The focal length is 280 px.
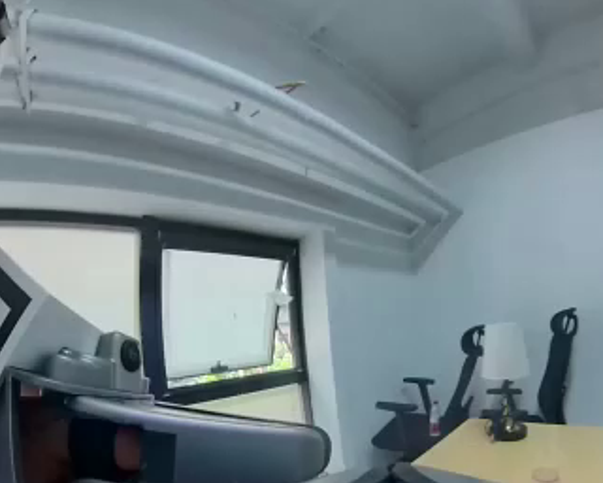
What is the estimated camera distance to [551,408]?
898mm

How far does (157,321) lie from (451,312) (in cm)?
197.2

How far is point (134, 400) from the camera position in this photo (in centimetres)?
13.6

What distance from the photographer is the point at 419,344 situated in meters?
2.07

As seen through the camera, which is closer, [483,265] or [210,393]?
[210,393]

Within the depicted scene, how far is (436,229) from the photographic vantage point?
224.9 centimetres

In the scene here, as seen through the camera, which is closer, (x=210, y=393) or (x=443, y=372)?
(x=210, y=393)

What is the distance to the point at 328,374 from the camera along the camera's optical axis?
156.9 cm

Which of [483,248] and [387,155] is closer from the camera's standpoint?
[387,155]

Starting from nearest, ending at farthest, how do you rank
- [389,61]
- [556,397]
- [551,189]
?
[556,397], [551,189], [389,61]

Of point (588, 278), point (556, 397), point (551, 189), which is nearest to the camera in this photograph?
point (556, 397)

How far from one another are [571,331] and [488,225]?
3.316 ft

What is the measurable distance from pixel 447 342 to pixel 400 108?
2.29 m

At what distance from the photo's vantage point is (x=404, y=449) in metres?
1.24

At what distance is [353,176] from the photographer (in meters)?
1.77

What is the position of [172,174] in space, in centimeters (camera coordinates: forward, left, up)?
(146.0, 63.0, 33.8)

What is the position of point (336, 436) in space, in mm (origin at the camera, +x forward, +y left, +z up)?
(1445, -152, -1154)

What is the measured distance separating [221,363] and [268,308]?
0.48m

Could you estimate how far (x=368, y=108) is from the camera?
246.5 cm

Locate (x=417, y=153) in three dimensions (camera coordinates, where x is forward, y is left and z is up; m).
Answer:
(2.621, -1.045, 0.879)

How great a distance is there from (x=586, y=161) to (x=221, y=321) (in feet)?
8.65

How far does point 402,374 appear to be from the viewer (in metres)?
1.87

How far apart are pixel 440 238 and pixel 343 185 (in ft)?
3.17
